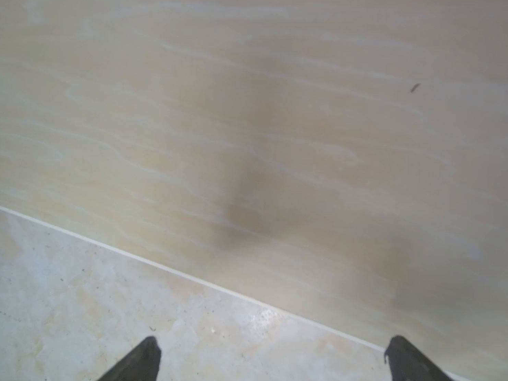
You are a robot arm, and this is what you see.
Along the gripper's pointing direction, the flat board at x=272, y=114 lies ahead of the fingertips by 5 centimeters.
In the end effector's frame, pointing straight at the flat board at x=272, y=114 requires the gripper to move up.
